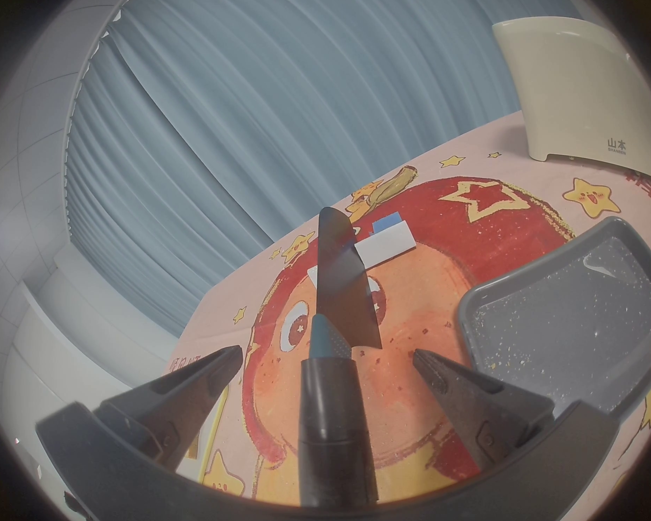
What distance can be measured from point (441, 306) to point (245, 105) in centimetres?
99.2

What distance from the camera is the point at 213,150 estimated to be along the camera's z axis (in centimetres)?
74.5

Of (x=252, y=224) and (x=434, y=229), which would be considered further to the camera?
(x=252, y=224)

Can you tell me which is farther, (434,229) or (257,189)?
(257,189)

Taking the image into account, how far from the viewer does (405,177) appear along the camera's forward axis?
279mm

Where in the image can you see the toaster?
(582,90)

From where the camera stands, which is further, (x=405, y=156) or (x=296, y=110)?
(x=405, y=156)

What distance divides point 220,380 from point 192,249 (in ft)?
4.904

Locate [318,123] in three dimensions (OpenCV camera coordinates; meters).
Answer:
(-0.030, -0.587, 0.667)

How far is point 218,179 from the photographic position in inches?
31.81

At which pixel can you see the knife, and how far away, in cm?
(344, 280), 13.4 cm

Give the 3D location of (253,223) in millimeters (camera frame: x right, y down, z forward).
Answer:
(-410, -212, 997)

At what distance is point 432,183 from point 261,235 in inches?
38.61

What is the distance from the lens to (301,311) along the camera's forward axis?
0.668ft

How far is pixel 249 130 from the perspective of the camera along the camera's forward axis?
70.5 cm

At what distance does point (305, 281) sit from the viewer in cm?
24.4

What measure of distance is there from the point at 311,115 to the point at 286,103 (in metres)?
0.123

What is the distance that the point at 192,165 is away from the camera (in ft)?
2.559

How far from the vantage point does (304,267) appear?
0.273m
